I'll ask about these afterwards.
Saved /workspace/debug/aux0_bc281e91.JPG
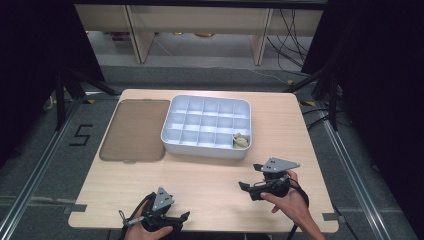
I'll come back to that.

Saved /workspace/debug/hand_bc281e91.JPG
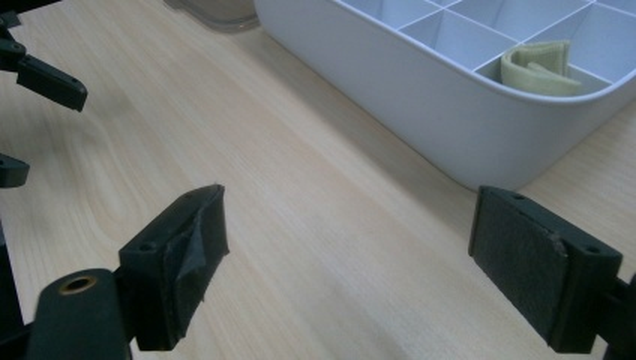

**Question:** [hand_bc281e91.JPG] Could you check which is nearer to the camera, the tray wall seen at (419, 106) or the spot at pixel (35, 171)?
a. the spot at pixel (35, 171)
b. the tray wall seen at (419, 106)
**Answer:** b. the tray wall seen at (419, 106)

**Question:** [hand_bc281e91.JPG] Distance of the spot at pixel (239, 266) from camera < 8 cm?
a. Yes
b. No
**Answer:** b. No

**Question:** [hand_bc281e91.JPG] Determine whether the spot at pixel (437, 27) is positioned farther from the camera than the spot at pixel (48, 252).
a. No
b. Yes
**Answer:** b. Yes

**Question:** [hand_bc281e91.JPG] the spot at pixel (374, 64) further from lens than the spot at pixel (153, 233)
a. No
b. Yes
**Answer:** b. Yes

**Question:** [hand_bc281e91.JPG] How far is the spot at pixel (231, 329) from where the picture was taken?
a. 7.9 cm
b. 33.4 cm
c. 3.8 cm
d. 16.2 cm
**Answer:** d. 16.2 cm

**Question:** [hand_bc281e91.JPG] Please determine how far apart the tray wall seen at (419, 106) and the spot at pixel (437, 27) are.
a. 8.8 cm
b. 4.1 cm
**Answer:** a. 8.8 cm

